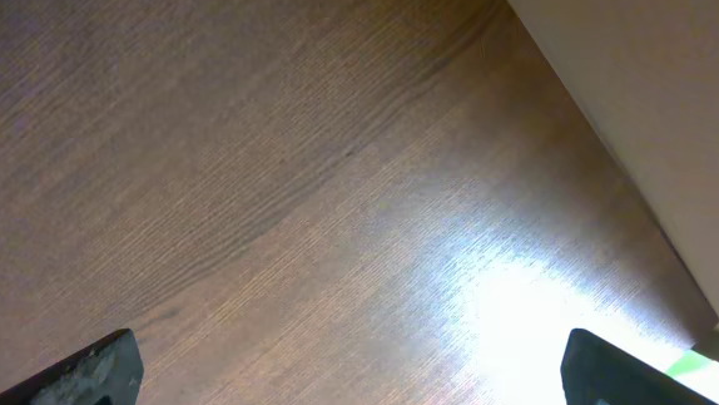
How far from the camera would you say the spot at pixel x=149, y=257 is? 32.0 centimetres
Which is nearer to us in this shot, the spot at pixel x=631, y=314 or the spot at pixel x=158, y=352? The spot at pixel x=158, y=352
what is distance between the spot at pixel x=58, y=173 and the spot at pixel x=580, y=403 35.4 centimetres
How far is the spot at pixel x=58, y=173 from where the picture was taken? 30.1 centimetres
Give the 3D distance separating the spot at pixel x=444, y=266 and the spot at pixel x=158, y=352. 25.2 centimetres
